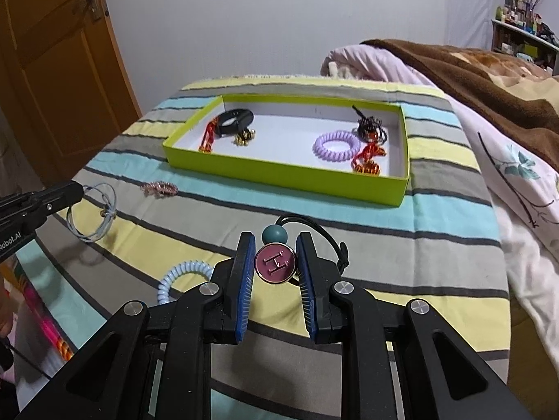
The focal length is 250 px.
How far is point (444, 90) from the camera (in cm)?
48.7
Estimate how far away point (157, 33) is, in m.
1.08
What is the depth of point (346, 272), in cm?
17.4
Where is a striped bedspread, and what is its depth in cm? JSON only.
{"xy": [434, 246], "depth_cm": 17.1}
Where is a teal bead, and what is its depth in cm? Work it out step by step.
Location: (273, 234)
Opposite edges: (262, 234), (287, 234)
Size in the image = 287 - 262 = 25 px
Physical size ≈ 1.3 cm
Distance from the camera = focal length · physical size / size in the image = 250 · 1.3 / 25 = 13.0 cm
